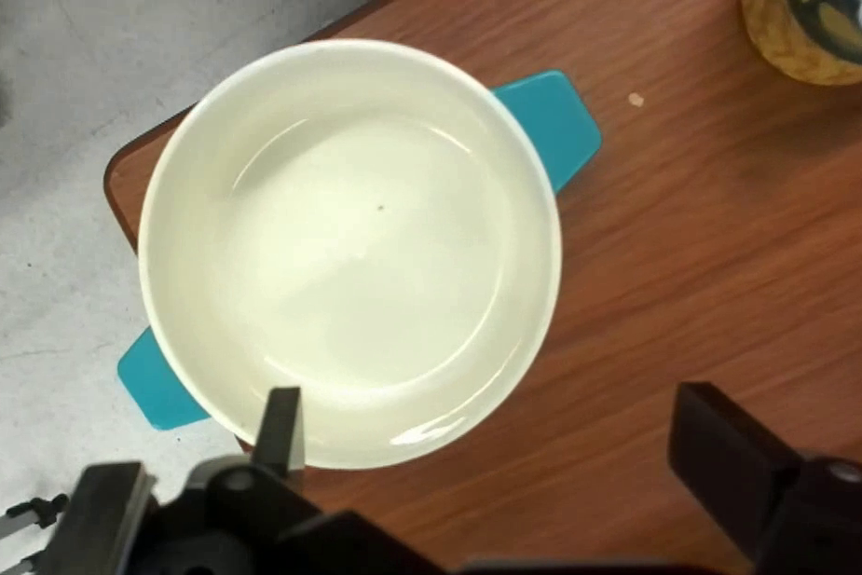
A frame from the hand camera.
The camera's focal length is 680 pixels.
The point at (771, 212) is 0cm above the work surface.
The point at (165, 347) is 6cm above the work surface.
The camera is 27cm above the work surface.
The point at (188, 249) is 4cm above the work surface.
